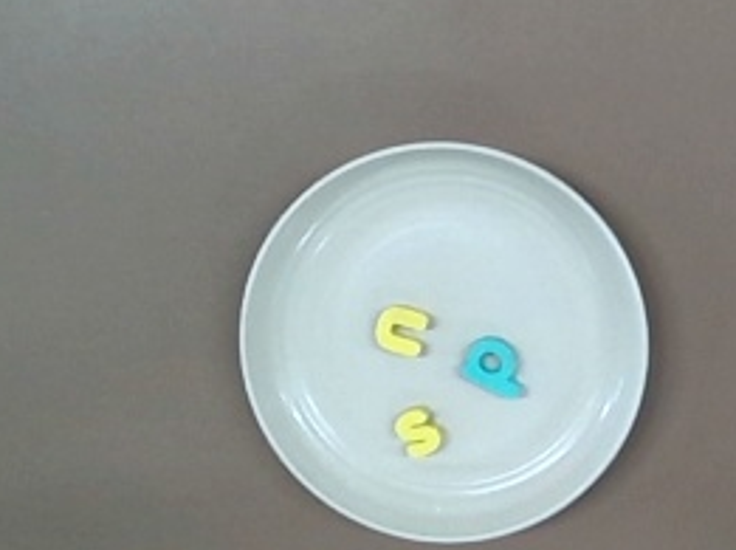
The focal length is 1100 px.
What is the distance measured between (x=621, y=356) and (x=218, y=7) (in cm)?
26.1

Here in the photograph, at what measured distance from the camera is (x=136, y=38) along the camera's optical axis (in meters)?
0.57

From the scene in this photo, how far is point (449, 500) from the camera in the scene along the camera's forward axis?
1.845 feet

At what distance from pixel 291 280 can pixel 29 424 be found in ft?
0.56

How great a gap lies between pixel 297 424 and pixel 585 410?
0.15 metres

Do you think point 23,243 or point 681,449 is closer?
point 681,449

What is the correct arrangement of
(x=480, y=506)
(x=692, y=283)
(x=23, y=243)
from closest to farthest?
1. (x=692, y=283)
2. (x=480, y=506)
3. (x=23, y=243)

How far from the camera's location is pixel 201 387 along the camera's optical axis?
592 millimetres

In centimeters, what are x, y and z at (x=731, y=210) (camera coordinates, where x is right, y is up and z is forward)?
(17.7, 3.2, 51.4)

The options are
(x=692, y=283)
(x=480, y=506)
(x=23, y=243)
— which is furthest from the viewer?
(x=23, y=243)

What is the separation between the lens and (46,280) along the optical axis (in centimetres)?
60.1

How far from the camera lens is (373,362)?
56.3cm

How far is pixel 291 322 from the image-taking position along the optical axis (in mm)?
564

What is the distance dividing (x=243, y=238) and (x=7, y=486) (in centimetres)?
19.1

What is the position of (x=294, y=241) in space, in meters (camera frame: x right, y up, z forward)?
(-0.034, 0.016, 0.550)

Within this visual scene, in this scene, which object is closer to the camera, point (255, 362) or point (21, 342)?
point (255, 362)

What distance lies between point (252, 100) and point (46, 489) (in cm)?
23.8

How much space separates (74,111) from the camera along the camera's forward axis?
0.58 m

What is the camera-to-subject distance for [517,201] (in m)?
0.53

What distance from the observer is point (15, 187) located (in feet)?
1.96

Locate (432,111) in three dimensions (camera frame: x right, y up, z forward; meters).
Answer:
(0.033, 0.080, 0.541)

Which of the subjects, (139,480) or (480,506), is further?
(139,480)

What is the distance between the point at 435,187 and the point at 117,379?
0.20 meters
